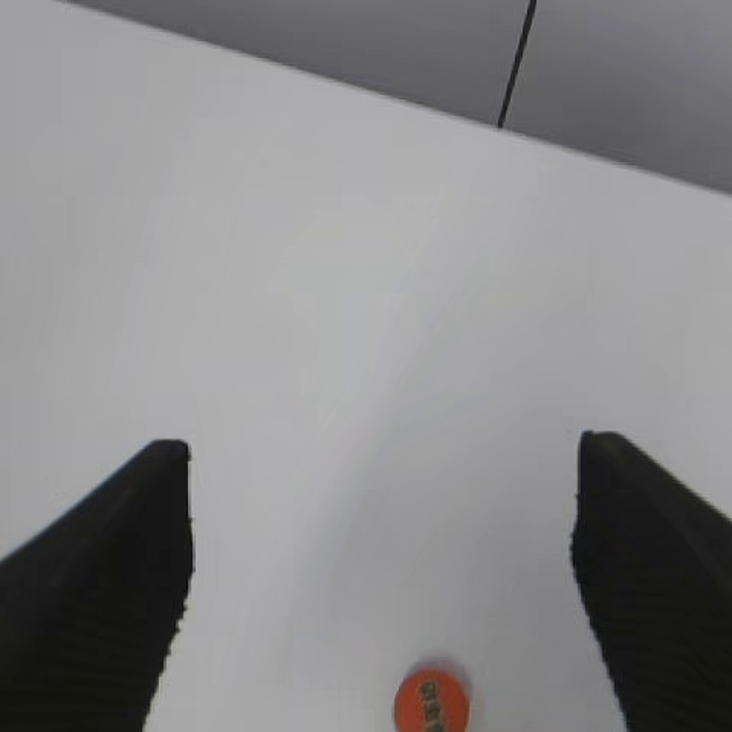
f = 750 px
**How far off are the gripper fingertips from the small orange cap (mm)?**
216 millimeters

